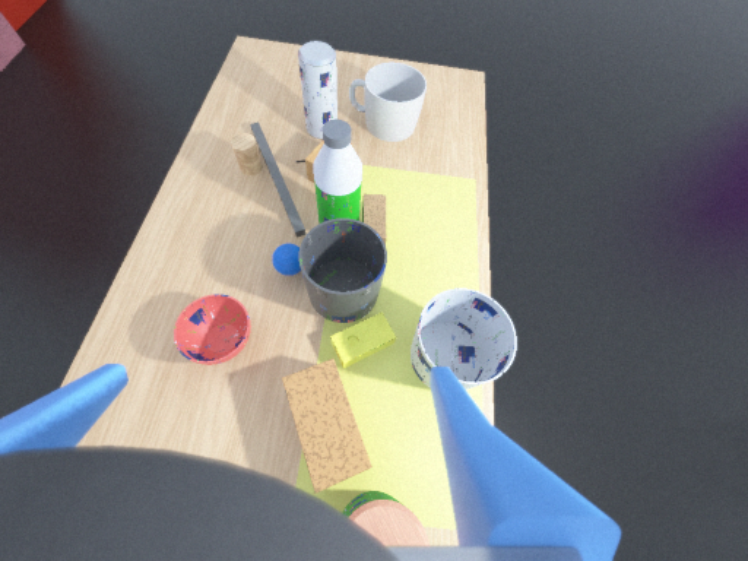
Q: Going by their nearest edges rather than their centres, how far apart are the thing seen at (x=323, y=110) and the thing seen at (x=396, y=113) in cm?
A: 3.1
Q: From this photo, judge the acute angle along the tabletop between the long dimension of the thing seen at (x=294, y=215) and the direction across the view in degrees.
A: 66
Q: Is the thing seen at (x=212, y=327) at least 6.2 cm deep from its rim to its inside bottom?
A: No.
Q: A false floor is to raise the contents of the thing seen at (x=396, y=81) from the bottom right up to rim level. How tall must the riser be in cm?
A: 7.6
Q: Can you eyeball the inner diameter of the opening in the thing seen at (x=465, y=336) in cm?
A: 10.0
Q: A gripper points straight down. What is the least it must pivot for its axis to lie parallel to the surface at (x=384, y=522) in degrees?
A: 90
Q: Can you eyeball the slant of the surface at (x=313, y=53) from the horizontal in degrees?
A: 1
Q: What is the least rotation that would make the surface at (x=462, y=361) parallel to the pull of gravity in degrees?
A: 90
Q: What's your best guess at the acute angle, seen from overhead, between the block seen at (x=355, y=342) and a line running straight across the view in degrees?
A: 28
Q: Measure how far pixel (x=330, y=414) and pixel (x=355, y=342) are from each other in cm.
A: 9.5
